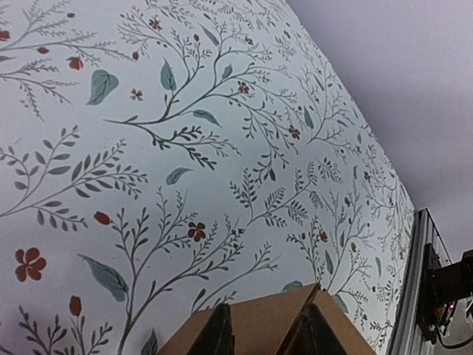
How far above or below the gripper's pointing line does the box at x=267, y=322 sit in the in-hand camera? In m, please. Tell me briefly.
0.012 meters down in the wrist view.
Estimate the distance from the camera to the box at x=267, y=322. In m, please. Tell me briefly.
About 0.104 meters.
